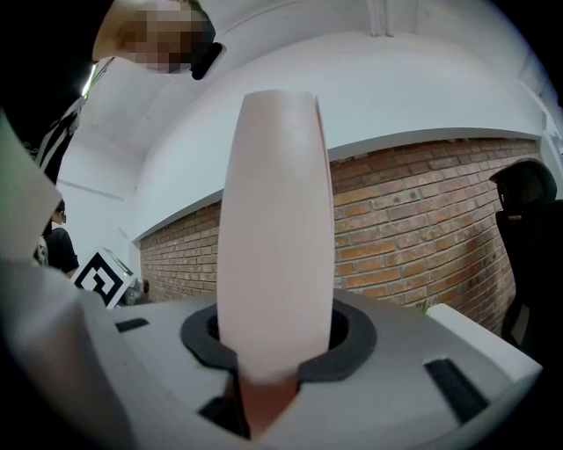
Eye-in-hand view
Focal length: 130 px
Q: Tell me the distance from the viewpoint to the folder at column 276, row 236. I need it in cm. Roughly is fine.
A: Estimated at 6 centimeters.
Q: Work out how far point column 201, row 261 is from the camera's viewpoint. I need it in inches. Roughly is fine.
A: It's roughly 32 inches from the lens.
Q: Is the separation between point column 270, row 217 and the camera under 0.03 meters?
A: No
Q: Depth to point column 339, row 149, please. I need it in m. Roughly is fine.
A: That's 0.46 meters.
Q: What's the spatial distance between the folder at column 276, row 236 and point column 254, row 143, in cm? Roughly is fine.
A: Roughly 6 centimeters.
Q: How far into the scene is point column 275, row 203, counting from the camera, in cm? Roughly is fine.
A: 6 centimeters.
